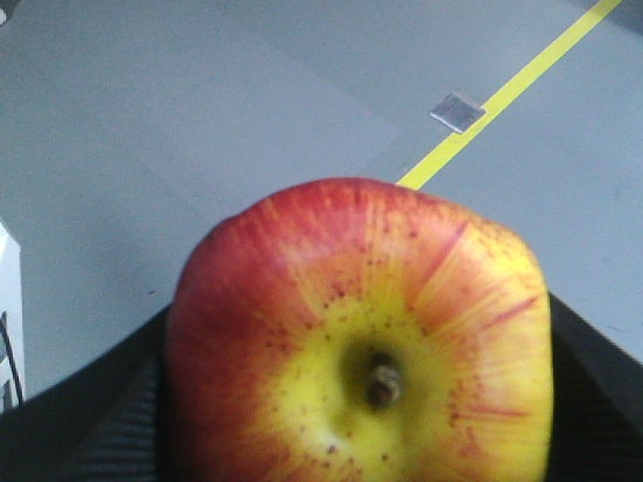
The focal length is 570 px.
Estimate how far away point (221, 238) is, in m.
0.100
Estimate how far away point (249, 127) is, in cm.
161.3
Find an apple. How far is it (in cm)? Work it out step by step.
Position in the image: (358, 323)
Edge pixels: (167, 330), (550, 330)
Size in pixels = 550 − 167 = 383 px
Real size ≈ 6.4 cm
Distance from the camera = focal length × real size ÷ size in pixels = 570 × 6.4 ÷ 383 = 9.5 cm
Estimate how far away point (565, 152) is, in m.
1.523
